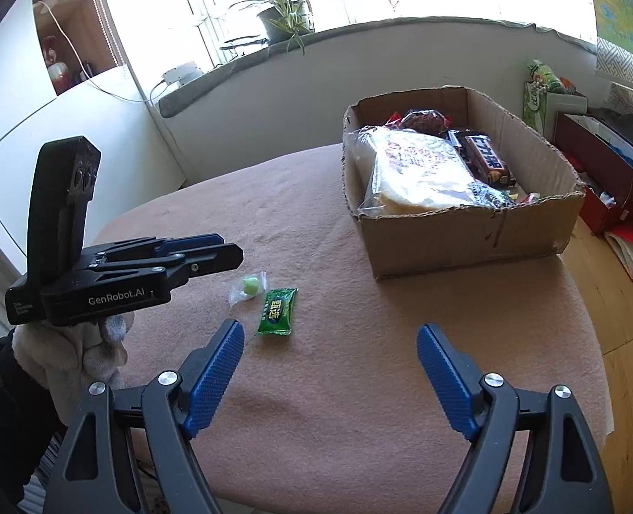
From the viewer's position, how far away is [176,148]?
79.4 centimetres

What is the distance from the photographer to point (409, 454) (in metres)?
0.106

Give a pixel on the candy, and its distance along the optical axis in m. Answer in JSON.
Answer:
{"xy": [251, 286], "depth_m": 0.219}

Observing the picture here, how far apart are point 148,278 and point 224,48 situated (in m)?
1.262

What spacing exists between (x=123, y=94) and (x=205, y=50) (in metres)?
0.787

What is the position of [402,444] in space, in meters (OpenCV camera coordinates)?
(0.044, 0.099, 0.111)

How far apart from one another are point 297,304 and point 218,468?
135 mm

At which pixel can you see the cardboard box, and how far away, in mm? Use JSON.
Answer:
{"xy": [457, 235], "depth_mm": 141}

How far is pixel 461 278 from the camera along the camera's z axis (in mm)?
168

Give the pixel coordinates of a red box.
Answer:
(605, 171)

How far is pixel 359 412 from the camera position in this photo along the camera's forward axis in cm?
13.2

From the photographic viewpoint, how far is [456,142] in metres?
0.242

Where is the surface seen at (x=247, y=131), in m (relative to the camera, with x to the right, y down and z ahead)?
(-0.216, -0.382, 0.743)

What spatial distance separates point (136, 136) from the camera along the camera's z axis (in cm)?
65.1

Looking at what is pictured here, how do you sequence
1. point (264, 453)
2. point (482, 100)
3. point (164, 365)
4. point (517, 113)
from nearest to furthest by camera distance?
point (264, 453) < point (164, 365) < point (482, 100) < point (517, 113)

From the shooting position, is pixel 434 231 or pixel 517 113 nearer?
pixel 434 231

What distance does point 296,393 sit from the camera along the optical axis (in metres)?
0.151

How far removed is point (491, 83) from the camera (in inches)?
20.61

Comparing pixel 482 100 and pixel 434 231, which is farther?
pixel 482 100

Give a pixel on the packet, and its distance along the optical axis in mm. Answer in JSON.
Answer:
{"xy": [276, 311], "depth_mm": 190}

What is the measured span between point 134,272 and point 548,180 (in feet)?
0.974
